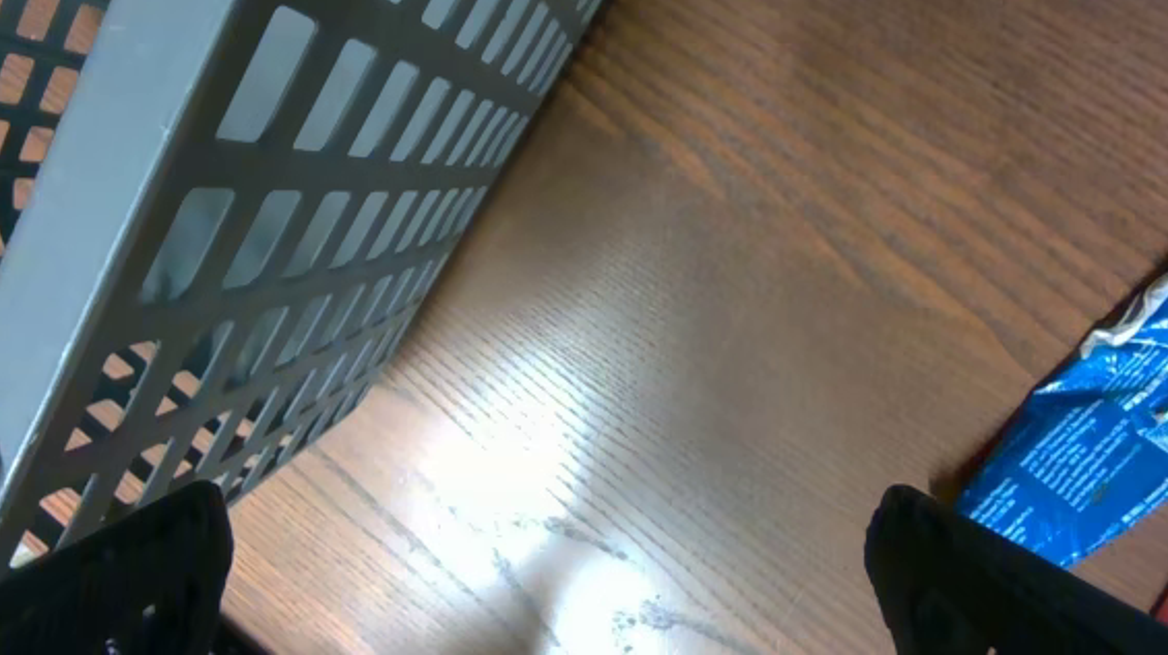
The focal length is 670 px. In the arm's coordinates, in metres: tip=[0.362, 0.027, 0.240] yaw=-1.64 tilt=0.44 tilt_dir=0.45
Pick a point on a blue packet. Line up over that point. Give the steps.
Blue packet: at (1098, 455)
Where the gripper would land: (657, 316)
Error right in the image ≈ 0.185 m
Error up in the image ≈ -0.048 m
Image right, in the arm's axes = (cos(yaw), sin(yaw)) = (cos(-1.64), sin(-1.64)) = (-0.069, -0.998)
Image up, in the arm's axes = (-sin(yaw), cos(yaw)) = (0.998, -0.069)
Move = error right × image right + error up × image up = 0.185 × (-0.069, -0.998) + (-0.048) × (0.998, -0.069) = (-0.061, -0.181) m
New position = tip + move = (0.362, 0.027) + (-0.061, -0.181) = (0.301, -0.154) m
Distance to move = √((-0.061)² + (-0.181)²) = 0.191 m
Already lined up (within 0.02 m)? 0.191 ≥ 0.02, so no
